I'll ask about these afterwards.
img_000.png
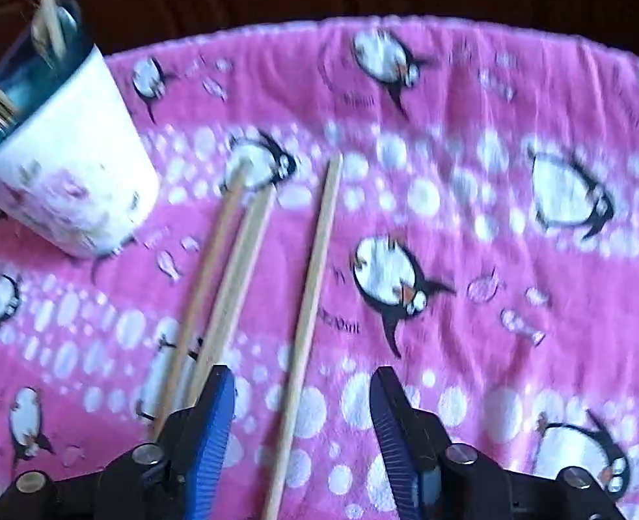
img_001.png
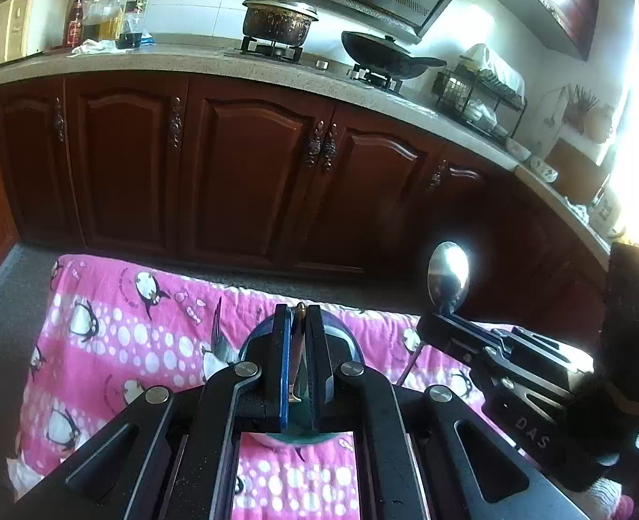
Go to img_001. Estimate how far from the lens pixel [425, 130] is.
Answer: about 0.788 m
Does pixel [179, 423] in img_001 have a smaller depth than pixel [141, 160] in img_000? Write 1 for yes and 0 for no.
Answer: 1
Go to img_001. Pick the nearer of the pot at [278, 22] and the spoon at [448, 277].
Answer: the spoon
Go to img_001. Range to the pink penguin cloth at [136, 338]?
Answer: about 0.292 m
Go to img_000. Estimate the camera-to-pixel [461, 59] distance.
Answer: about 0.211 m
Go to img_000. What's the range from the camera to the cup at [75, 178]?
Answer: about 0.191 m
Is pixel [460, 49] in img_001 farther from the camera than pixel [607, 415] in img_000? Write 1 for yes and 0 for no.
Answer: 1
